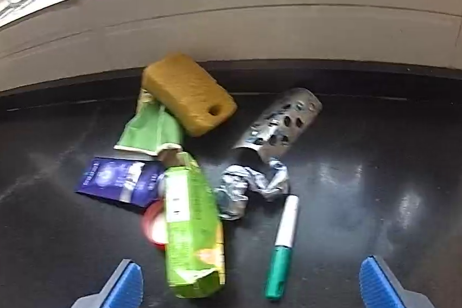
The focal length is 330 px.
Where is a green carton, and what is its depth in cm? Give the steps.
Location: (194, 228)
Edges: (166, 226), (221, 222)
Span in pixels = √((221 − 166)² + (226 − 222)²) = 55 px
True span ≈ 4.4 cm
Distance from the camera = focal length × true span / span in pixels = 330 × 4.4 / 55 = 26.4 cm
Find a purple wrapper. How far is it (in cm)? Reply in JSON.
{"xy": [115, 180], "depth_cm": 35.5}
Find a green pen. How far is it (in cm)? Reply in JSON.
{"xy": [278, 270], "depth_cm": 27.3}
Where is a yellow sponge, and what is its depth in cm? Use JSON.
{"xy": [173, 79], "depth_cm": 35.2}
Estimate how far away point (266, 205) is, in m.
0.323
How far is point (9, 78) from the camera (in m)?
0.478
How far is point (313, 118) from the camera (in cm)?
37.3
